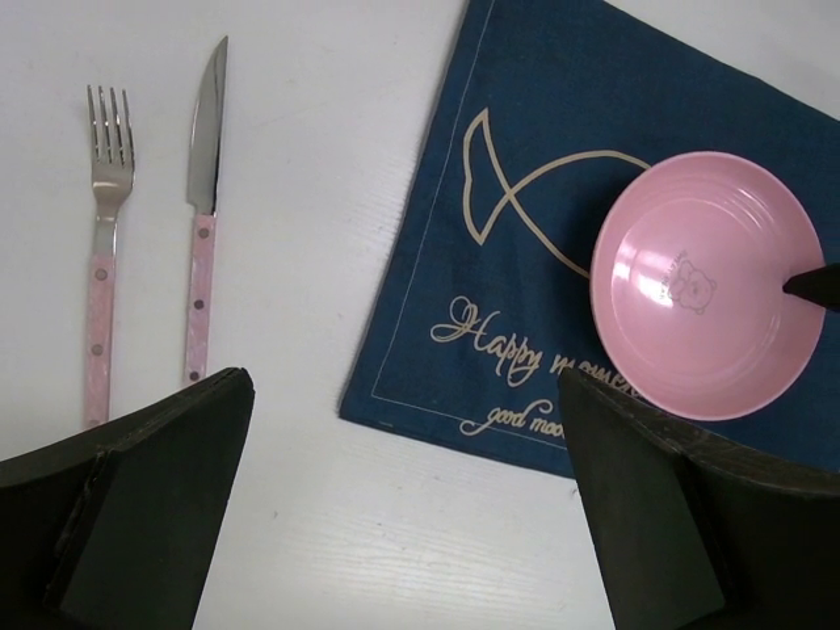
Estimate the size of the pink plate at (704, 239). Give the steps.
True size: about 20.3 cm
Opposite edges: (707, 152), (707, 420)
Size in the image = 420 - 152 = 268 px
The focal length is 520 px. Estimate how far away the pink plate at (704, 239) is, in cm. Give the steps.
Distance from the camera = focal length * true size / size in the image = 520 * 20.3 / 268 = 39.4 cm
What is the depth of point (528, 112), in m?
0.385
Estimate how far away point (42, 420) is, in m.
0.307
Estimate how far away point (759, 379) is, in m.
0.399
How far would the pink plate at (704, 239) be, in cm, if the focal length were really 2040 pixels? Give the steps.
Distance from the camera = focal length * true size / size in the image = 2040 * 20.3 / 268 = 154.5 cm
